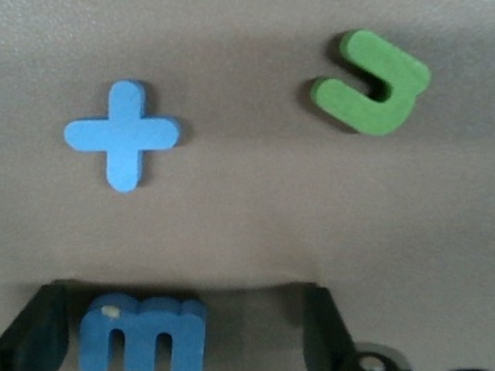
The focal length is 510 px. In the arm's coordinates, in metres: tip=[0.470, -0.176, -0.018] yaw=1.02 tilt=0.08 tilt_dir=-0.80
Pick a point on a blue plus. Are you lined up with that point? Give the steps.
Blue plus: at (125, 133)
Where the gripper would land: (184, 324)
Error right in the image: about -0.011 m
Error up in the image: about 0.066 m
Image right, in the arm's axes = (cos(yaw), sin(yaw)) = (cos(1.02), sin(1.02)) = (0.523, 0.852)
Image up, in the arm's axes = (-sin(yaw), cos(yaw)) = (-0.852, 0.523)
Move = error right * image right + error up * image up = -0.011 * (0.523, 0.852) + 0.066 * (-0.852, 0.523) = (-0.062, 0.025) m
New position = tip + move = (0.470, -0.176) + (-0.062, 0.025) = (0.408, -0.151) m
Distance to move = sqrt((-0.062)^2 + 0.025^2) = 0.067 m
Lined up (within 0.02 m)? 0.067 >= 0.02, so no
